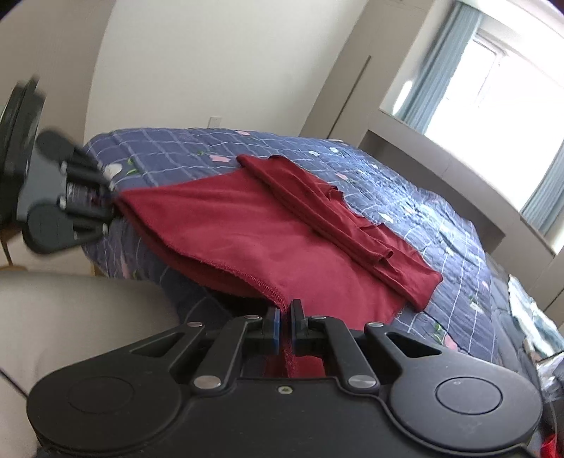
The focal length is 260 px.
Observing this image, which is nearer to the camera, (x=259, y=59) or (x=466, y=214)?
(x=259, y=59)

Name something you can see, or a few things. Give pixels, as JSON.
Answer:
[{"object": "window", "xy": [494, 73]}, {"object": "bed", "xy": [405, 190]}]

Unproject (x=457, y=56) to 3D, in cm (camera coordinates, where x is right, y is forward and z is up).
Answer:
(153.9, 154.6, 167.7)

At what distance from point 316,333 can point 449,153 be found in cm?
200.4

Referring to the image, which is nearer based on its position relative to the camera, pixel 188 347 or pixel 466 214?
pixel 188 347

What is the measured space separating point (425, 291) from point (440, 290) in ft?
0.400

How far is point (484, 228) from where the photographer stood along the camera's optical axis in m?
1.614

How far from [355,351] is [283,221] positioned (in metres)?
0.363

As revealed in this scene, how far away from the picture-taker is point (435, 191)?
182.5 centimetres

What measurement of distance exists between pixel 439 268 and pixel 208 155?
618 millimetres

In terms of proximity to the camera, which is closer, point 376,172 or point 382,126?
point 376,172

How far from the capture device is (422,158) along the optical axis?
5.612ft

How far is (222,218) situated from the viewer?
354 mm

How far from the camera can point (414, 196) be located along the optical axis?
117.4 cm

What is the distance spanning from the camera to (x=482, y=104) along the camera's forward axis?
168.7 centimetres

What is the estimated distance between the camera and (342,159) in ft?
3.521

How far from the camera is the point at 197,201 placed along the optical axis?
35.8 cm

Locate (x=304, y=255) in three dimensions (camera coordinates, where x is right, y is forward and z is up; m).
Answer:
(0.024, 0.364, -0.018)
